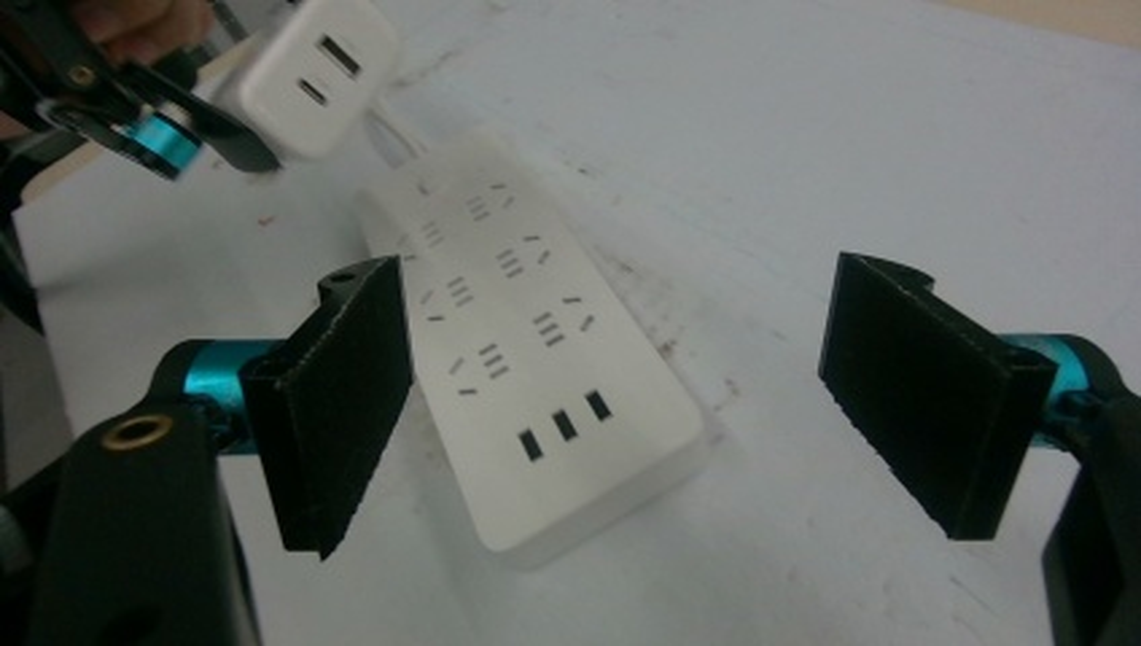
The power strip at x=563, y=410 width? Say it as you would aloud. -> eighty-four millimetres
Which of these is closer to the viewer: the power strip at x=563, y=410 or the white plastic USB charger block at x=300, y=90? -> the white plastic USB charger block
